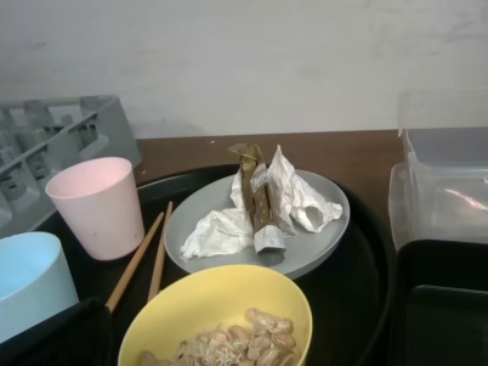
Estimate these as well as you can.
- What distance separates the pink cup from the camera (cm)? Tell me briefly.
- Roughly 35.1 cm from the viewpoint.
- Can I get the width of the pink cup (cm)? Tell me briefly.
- roughly 6.8 cm
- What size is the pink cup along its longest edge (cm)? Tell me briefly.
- It comes to about 10.2 cm.
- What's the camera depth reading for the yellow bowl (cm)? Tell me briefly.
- 29.7 cm, roughly.
